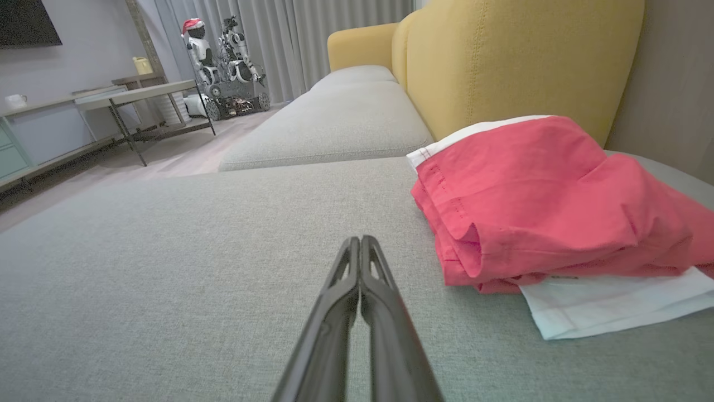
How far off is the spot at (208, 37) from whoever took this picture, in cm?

325.0

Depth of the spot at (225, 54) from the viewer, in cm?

303.7

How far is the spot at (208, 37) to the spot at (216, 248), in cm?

410.0

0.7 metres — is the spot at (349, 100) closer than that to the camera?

No

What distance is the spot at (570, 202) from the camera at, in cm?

19.8

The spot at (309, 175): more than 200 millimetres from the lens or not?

Yes

